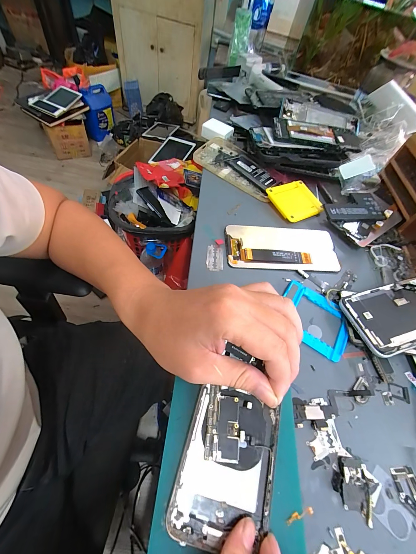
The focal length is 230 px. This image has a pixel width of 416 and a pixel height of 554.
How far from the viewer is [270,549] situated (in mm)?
145

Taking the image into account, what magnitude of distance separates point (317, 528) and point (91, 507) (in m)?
0.406

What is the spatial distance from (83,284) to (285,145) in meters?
0.407

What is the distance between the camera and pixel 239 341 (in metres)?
0.169

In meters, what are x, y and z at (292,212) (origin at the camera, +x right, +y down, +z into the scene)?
(0.129, -0.099, 0.354)

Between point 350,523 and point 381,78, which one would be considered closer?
point 350,523

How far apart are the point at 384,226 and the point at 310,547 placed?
0.386 meters

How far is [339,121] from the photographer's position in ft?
1.501

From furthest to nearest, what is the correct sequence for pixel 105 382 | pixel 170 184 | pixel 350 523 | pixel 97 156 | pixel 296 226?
pixel 97 156, pixel 170 184, pixel 105 382, pixel 296 226, pixel 350 523

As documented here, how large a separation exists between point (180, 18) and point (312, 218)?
6.043 ft

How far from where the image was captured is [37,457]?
1.042ft

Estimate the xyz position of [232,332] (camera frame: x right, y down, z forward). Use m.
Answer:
(0.018, 0.040, 0.167)

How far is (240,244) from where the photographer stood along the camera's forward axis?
312mm

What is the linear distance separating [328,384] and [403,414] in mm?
76

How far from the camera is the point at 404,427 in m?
0.224

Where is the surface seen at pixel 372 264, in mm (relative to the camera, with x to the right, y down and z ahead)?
(239, -18, 335)

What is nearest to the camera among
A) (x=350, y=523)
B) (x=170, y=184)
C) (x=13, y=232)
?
(x=350, y=523)

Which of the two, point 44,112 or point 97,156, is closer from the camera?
point 44,112

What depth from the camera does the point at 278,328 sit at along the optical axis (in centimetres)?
18.1

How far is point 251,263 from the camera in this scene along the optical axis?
0.992 ft

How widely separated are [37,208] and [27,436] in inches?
11.76

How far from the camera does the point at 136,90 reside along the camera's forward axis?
167.9 centimetres

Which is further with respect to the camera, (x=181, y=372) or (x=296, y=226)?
(x=296, y=226)
